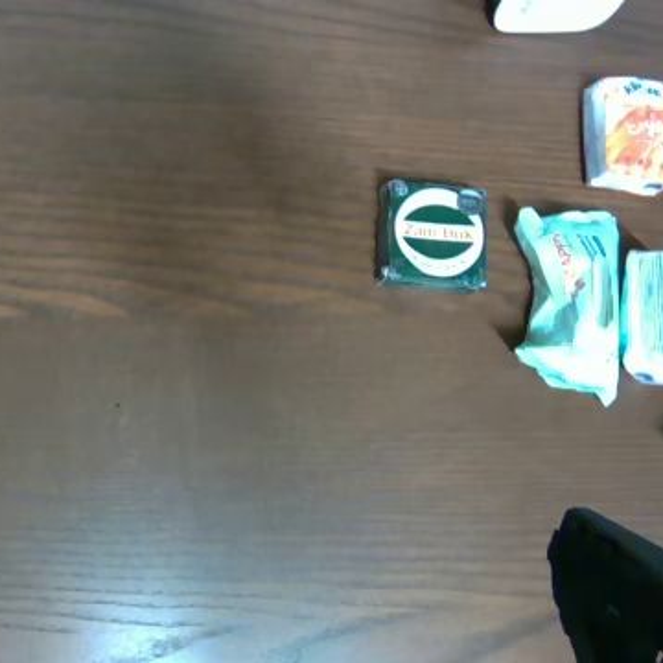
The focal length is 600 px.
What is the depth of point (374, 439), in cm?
36.6
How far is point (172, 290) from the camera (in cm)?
36.8
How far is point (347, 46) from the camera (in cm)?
40.7
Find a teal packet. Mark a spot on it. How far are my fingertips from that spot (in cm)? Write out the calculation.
Where the fingertips would meet: pixel (250, 545), depth ≈ 9.5 cm
Teal packet: pixel (569, 348), depth ≈ 35.5 cm
Ahead = object depth − fingertip depth = 35.5 − 9.5 = 26.0 cm
Right of the fingertips ≈ 18.8 cm
Down from the fingertips ≈ -2.5 cm
Straight-line distance = √(ahead² + right² + down²) = √(26.0² + 18.8² + (-2.5)²) = 32.2 cm
